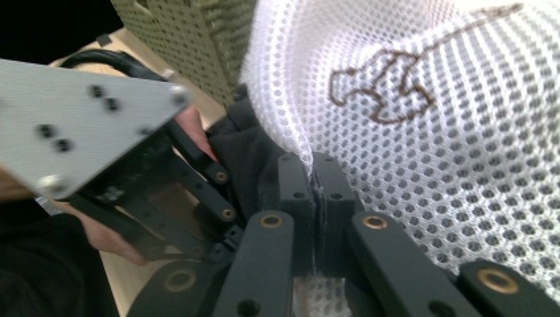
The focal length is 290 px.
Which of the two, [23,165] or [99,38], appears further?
[99,38]

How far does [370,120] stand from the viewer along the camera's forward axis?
0.135 m

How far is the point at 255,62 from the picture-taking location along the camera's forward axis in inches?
5.17

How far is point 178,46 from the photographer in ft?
1.041

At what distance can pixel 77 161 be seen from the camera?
96mm

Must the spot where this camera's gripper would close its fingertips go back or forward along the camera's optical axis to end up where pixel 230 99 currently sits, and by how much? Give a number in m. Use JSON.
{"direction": "forward", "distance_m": 0.169}

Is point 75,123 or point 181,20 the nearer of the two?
point 75,123

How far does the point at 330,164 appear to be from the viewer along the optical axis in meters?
0.101

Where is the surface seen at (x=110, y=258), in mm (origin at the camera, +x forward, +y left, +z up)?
(227, 134, -79)

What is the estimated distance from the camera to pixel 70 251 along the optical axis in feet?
0.993

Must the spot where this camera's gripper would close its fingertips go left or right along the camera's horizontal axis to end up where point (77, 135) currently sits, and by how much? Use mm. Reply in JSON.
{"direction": "left", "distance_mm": 78}

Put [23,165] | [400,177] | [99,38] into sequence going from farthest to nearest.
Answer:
[99,38]
[400,177]
[23,165]

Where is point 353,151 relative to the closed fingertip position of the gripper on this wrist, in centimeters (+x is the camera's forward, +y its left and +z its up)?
(2.0, -2.5, 1.2)

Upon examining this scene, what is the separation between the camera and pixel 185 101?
109mm

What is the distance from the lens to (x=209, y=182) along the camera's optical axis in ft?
0.551

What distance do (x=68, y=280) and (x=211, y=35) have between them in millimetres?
270

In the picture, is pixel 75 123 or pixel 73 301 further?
pixel 73 301

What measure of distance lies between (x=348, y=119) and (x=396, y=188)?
0.046 metres

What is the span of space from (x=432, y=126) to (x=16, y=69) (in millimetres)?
149

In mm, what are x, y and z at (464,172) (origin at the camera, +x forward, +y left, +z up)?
(99, -65, -5)

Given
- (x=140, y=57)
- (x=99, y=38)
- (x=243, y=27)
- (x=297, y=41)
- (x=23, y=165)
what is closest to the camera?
(x=23, y=165)

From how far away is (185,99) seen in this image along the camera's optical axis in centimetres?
10.9

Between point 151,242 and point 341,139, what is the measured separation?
11.3cm

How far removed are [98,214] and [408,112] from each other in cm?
15.5

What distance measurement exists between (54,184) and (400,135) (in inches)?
5.05

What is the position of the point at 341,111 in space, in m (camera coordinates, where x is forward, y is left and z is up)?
(0.147, -0.032, 0.024)

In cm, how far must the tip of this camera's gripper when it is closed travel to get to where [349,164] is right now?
3.0
